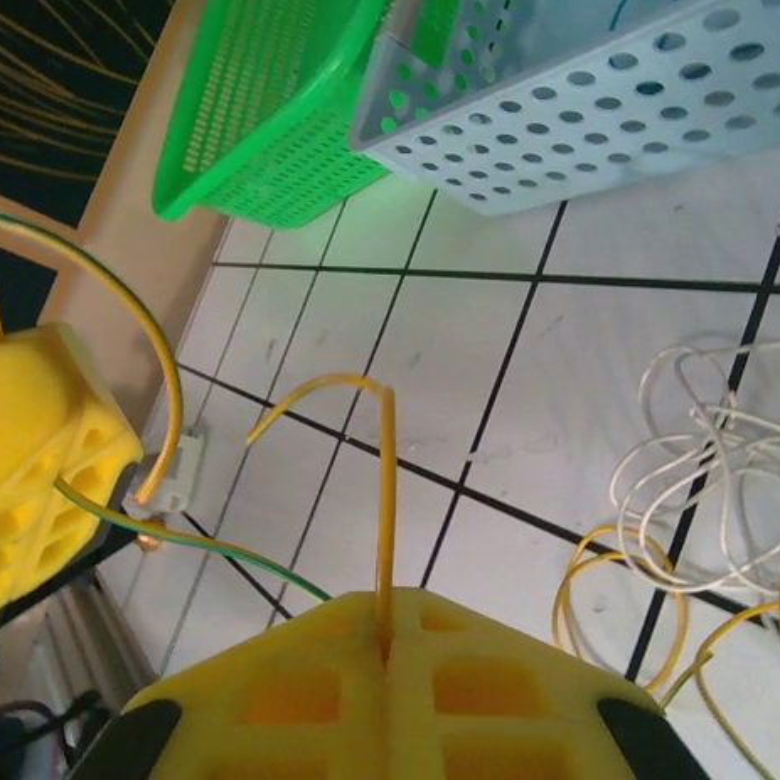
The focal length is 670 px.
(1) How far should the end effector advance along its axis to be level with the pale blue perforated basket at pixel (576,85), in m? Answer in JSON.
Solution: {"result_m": 0.168}
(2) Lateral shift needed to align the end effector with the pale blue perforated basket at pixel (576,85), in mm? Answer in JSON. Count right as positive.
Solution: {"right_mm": 65}
